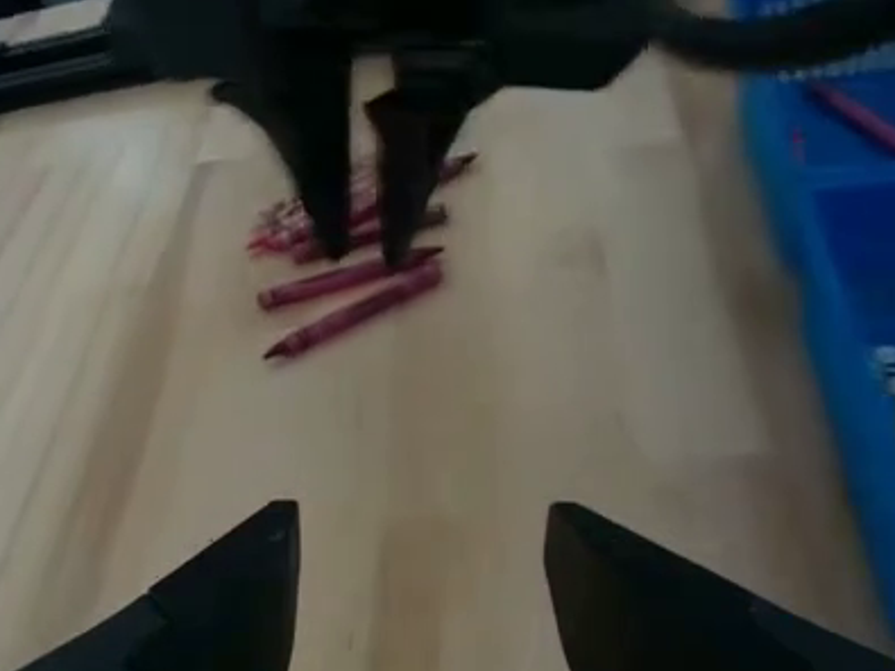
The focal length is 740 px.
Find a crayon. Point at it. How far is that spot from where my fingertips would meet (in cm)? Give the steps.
Where the fingertips would meet: pixel (430, 540), depth: about 11.0 cm
Crayon: pixel (304, 336), depth: about 33.3 cm
Ahead = object depth - fingertip depth = 33.3 - 11.0 = 22.3 cm
Right of the fingertips: about -3.6 cm
Down from the fingertips: about -5.3 cm
Straight-line distance = sqrt(ahead^2 + right^2 + down^2) = sqrt(22.3^2 + (-3.6)^2 + (-5.3)^2) = 23.2 cm
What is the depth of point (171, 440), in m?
0.32
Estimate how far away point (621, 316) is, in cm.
30.3
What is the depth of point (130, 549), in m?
0.29
